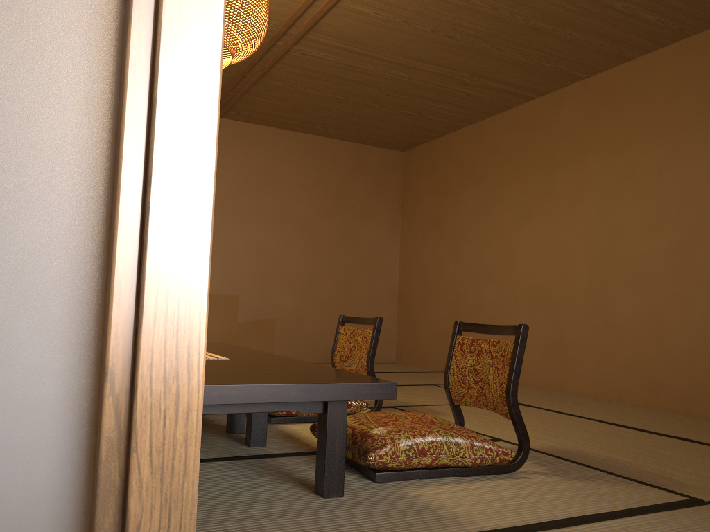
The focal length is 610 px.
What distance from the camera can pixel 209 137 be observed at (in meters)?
0.24

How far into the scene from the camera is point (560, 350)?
194 inches

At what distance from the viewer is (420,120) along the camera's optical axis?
6096 millimetres

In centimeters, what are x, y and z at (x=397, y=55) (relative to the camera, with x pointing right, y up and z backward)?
(32, 167, -461)

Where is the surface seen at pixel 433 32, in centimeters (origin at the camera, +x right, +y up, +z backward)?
(53, 168, -421)

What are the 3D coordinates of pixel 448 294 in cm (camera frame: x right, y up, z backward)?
(96, -17, -633)

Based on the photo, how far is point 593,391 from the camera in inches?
182

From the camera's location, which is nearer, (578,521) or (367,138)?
(578,521)

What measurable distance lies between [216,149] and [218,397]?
4.71 ft

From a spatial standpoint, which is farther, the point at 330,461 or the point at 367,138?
the point at 367,138

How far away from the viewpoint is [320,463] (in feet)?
6.15

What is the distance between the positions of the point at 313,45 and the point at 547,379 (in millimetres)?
3199

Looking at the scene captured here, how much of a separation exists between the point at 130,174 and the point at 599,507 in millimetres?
1985

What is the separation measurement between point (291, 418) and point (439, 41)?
2846 millimetres

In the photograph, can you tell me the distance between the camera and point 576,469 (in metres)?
2.35

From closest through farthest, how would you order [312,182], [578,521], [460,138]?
[578,521]
[460,138]
[312,182]

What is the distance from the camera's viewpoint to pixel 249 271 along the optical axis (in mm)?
6386

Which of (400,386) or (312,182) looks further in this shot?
(312,182)

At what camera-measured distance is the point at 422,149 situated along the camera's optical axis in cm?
694

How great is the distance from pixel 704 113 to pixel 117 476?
15.0ft

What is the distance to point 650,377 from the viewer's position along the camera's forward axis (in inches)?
165

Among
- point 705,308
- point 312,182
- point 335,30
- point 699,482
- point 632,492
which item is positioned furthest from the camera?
point 312,182

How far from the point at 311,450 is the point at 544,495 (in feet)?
3.04
